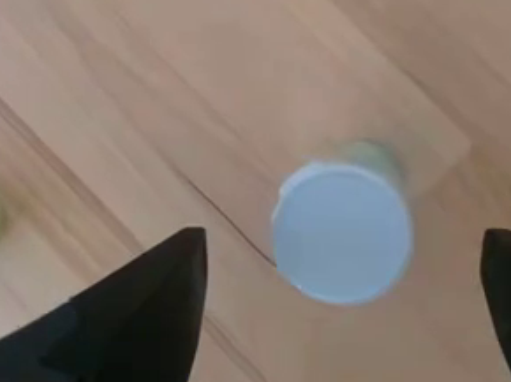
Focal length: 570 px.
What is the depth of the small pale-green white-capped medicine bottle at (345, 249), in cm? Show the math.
Physical span ≈ 2.8 cm
Opposite edges: (326, 159), (357, 303)
Apparent span = √((357 − 326)² + (303 − 159)²) = 147 px
Depth = focal length × physical span ÷ apparent span = 570 × 2.8 ÷ 147 = 10.9 cm
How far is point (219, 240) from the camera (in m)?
0.176
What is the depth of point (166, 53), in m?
0.171
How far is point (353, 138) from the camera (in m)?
0.165
